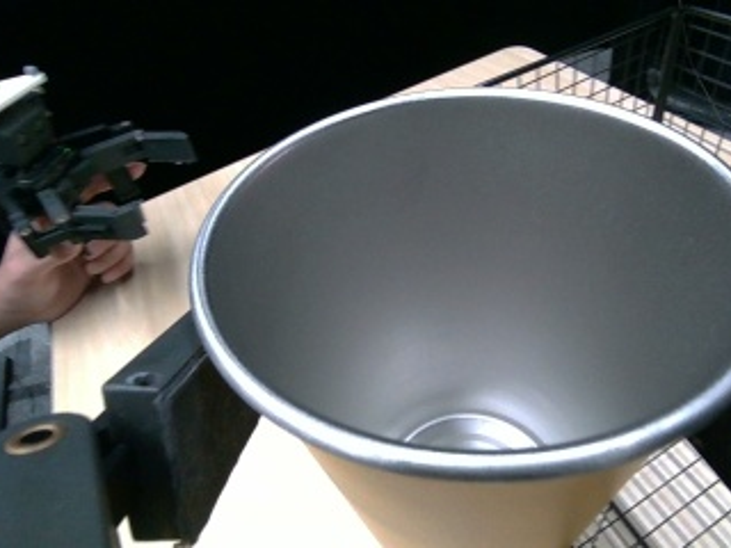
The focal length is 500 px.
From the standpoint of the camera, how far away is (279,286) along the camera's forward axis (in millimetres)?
87

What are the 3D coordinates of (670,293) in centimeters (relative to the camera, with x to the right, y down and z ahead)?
(5.0, 0.3, 7.7)

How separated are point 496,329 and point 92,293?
44.7 centimetres

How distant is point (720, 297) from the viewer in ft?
0.211

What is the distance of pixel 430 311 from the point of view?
125mm

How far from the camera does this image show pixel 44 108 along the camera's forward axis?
1.254 feet

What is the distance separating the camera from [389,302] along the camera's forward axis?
0.383 ft

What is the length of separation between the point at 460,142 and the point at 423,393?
0.079 meters

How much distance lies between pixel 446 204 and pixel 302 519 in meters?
0.251

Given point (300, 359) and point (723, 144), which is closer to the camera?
point (300, 359)

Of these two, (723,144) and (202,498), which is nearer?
(202,498)

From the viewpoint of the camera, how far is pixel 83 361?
1.371 feet

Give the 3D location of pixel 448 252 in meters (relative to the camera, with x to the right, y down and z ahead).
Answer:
(0.019, -0.005, 0.111)

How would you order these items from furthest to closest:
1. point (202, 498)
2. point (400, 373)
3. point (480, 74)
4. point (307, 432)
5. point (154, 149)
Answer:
point (480, 74) → point (154, 149) → point (400, 373) → point (202, 498) → point (307, 432)

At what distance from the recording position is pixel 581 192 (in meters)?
0.088

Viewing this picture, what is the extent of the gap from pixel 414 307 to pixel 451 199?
3.3 cm

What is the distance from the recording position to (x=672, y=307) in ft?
0.249
